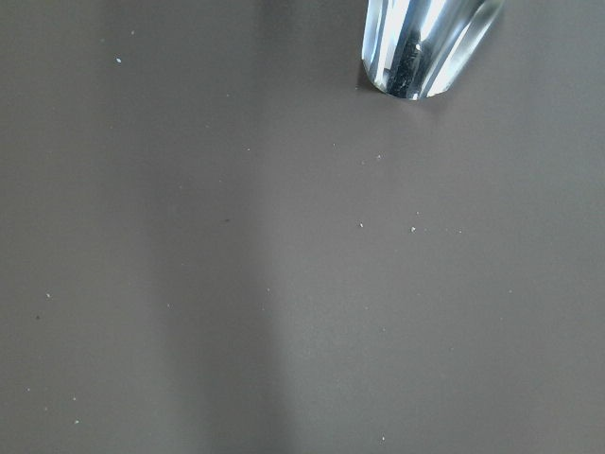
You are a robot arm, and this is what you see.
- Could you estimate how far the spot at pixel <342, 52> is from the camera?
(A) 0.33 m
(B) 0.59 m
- (A) 0.33 m
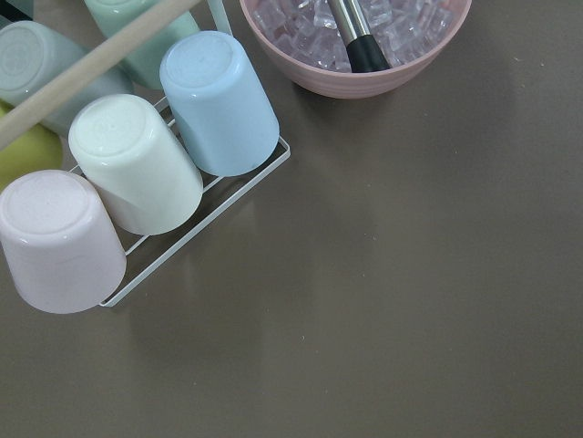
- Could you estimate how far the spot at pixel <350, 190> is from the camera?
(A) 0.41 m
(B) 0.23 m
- (A) 0.41 m
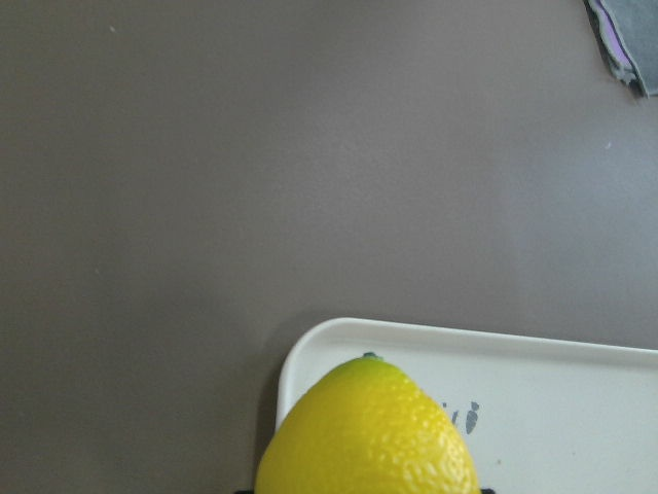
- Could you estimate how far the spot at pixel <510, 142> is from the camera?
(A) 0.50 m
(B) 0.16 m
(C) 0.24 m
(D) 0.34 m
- (D) 0.34 m
